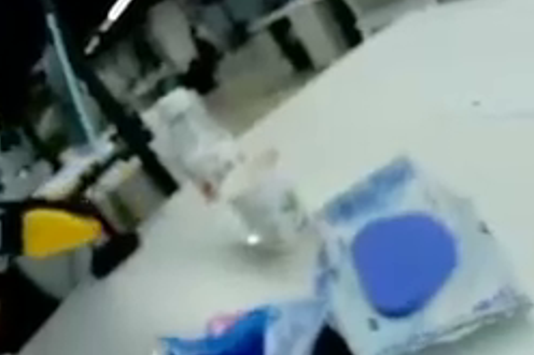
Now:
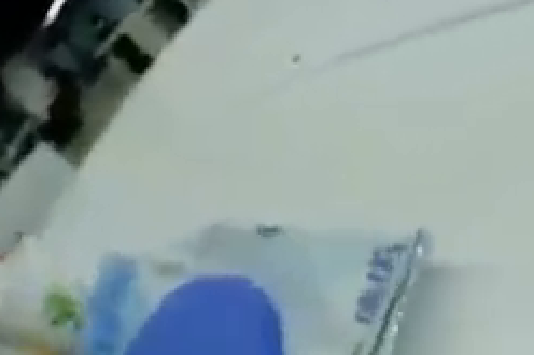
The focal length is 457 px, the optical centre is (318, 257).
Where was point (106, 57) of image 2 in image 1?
[261, 31]
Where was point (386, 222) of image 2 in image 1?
[516, 208]
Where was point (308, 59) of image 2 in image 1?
[482, 105]
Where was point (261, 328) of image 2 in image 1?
[441, 237]
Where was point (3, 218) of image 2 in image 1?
hidden
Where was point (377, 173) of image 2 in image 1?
[516, 184]
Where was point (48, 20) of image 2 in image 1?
out of view
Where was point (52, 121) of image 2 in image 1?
[190, 74]
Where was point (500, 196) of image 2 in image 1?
out of view
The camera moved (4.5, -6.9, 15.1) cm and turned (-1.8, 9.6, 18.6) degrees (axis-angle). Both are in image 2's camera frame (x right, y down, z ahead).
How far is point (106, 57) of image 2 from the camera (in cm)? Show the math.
In image 1: (261, 31)
Lens distortion: too large to triangulate
Estimated depth ~ 364.1 cm
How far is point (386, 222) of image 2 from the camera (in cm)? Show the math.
In image 1: (516, 208)
Lens distortion: too large to triangulate
Estimated depth ~ 18.1 cm
